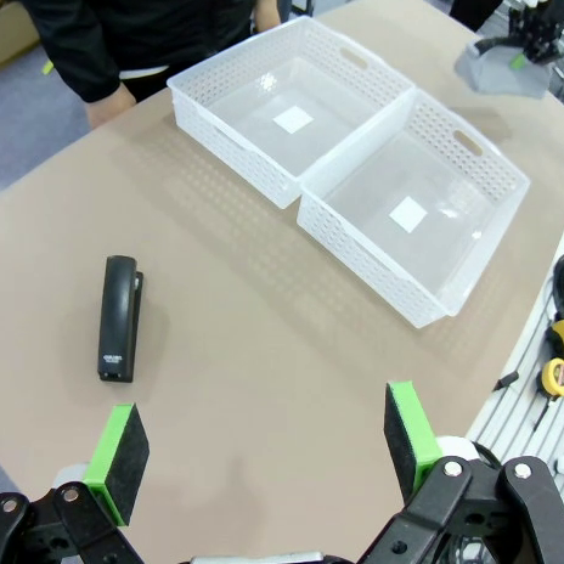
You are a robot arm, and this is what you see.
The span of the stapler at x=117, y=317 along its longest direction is 117 mm.
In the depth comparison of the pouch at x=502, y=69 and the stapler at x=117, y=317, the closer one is the stapler.
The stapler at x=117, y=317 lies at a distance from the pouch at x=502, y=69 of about 698 mm.
